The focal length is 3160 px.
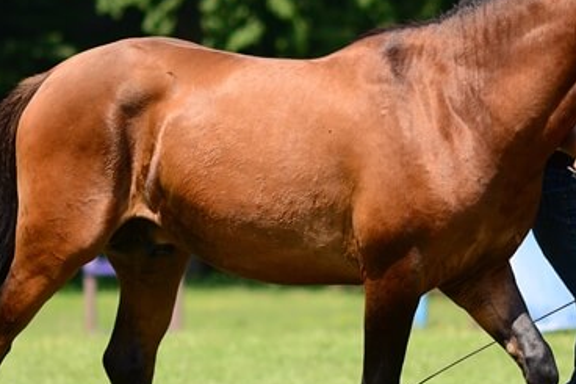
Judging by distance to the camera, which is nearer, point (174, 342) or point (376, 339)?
point (376, 339)

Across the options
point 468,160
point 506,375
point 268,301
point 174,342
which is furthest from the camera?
point 268,301

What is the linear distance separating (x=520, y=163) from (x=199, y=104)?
5.49ft

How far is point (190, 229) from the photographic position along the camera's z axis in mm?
13878

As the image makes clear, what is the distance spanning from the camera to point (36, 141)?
565 inches

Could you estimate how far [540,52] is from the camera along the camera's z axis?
12.9 metres

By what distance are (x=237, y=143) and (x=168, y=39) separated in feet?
5.36

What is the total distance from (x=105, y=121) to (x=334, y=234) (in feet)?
4.58

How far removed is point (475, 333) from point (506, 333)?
1933 centimetres

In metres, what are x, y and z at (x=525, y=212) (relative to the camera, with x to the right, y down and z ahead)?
(0.97, 0.08, 12.96)

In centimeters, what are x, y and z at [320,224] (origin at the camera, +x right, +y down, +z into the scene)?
(13, 14, 1319)

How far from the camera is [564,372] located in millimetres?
25695

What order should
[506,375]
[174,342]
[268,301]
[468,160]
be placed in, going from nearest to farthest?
[468,160], [506,375], [174,342], [268,301]

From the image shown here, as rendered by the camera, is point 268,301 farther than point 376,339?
Yes

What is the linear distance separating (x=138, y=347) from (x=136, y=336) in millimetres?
54

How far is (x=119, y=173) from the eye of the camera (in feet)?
46.1

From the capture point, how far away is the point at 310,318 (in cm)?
4154

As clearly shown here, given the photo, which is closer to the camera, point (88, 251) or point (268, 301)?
point (88, 251)

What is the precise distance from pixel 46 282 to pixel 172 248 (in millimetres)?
720

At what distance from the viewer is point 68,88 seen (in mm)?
14297

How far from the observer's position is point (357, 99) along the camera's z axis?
13143mm

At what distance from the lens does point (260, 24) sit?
5350 centimetres

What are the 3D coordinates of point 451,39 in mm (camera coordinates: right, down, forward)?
(686, -637, 13260)
